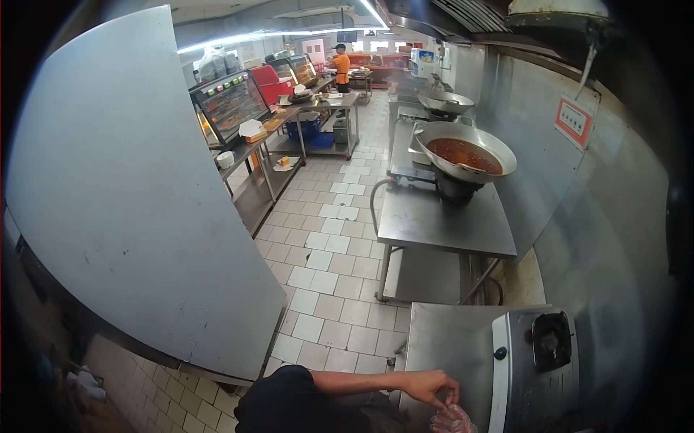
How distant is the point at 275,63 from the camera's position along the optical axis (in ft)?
7.97

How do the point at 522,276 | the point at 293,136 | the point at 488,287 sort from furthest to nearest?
the point at 293,136 > the point at 488,287 > the point at 522,276

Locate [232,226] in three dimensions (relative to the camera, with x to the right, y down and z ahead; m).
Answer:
(-0.477, 0.013, 0.878)

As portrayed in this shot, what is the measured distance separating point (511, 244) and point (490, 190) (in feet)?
1.29

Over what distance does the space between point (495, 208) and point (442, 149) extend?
428 mm

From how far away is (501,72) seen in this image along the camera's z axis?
104.4cm

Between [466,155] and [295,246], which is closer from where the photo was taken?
[466,155]

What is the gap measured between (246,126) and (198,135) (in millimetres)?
1141

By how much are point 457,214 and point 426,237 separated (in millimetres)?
241

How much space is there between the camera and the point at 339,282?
165.5cm

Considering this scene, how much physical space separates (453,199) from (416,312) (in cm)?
65.1

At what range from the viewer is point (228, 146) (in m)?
1.49

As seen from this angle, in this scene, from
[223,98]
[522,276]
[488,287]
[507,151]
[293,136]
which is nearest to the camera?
[507,151]

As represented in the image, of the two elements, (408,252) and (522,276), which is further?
(408,252)

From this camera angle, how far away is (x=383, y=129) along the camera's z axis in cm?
305.8

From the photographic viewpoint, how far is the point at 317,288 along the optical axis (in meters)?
1.61

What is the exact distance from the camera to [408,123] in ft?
5.55

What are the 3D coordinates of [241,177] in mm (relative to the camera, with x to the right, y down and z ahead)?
(-1176, -534, 2362)

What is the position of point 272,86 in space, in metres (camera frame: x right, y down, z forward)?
(-0.836, -1.623, 2.182)

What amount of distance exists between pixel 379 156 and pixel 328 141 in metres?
0.66

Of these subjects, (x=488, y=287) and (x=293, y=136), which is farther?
(x=293, y=136)

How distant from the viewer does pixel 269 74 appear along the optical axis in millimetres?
2047

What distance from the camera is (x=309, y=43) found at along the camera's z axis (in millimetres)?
3933
